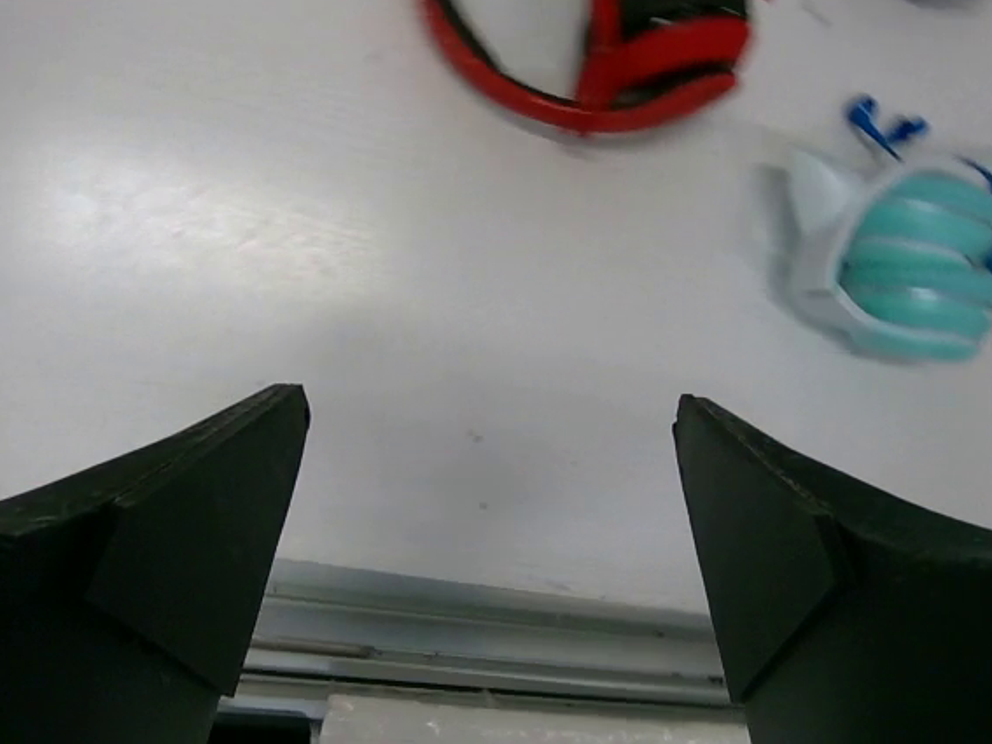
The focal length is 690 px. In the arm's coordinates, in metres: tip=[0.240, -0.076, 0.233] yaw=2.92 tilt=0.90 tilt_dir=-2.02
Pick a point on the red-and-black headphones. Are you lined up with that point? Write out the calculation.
Red-and-black headphones: at (667, 34)
Spot straight below the gripper: (387, 354)
Offset right in the image ≈ 0.120 m
Offset up in the image ≈ 0.153 m
Image right, in the arm's axes = (cos(yaw), sin(yaw)) = (cos(2.92), sin(2.92)) = (-0.976, 0.220)
Image up, in the arm's axes = (-sin(yaw), cos(yaw)) = (-0.220, -0.976)
Move = offset right * image right + offset up * image up = 0.120 * (-0.976, 0.220) + 0.153 * (-0.220, -0.976) = (-0.151, -0.123) m
Goal = tip + move = (0.240, -0.076) + (-0.151, -0.123) = (0.089, -0.199) m
Distance to move = sqrt((-0.151)^2 + (-0.123)^2) = 0.195 m
Lined up (within 0.02 m)? 0.195 >= 0.02, so no
